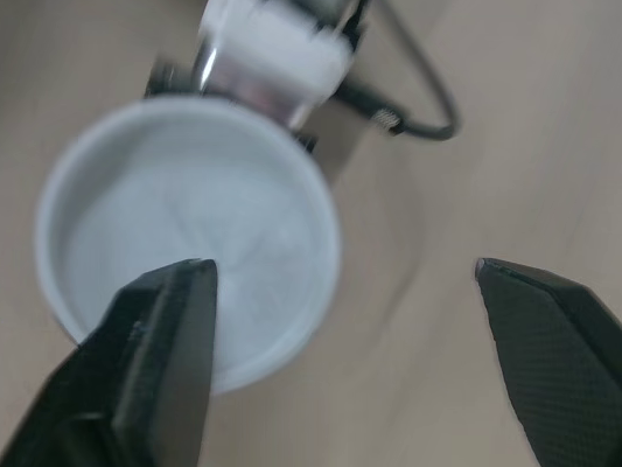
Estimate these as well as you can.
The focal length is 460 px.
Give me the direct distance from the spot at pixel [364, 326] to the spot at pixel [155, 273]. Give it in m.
Close to 0.197 metres.

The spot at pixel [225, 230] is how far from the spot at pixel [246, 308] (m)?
Close to 0.019 metres.

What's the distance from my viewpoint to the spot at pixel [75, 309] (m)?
0.087 metres or so.

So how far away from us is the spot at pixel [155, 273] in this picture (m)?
Depth: 0.089 metres.

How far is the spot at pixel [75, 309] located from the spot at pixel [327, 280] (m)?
It's about 0.051 metres.

